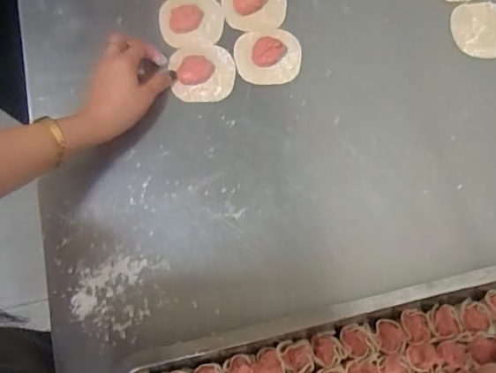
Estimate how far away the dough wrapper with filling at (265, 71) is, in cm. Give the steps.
Opposite edges: (233, 56), (302, 56)
Physical span ≈ 8.3 cm
Span in the image = 302 − 233 = 69 px
Focal length ≈ 510 px
Distance from the camera = focal length × physical span / span in the image = 510 × 8.3 / 69 = 61.3 cm
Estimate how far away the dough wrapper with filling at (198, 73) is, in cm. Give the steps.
Opposite edges: (168, 67), (235, 67)
Physical span ≈ 8.0 cm
Span in the image = 235 − 168 = 67 px
Distance from the camera = focal length × physical span / span in the image = 510 × 8.0 / 67 = 60.9 cm
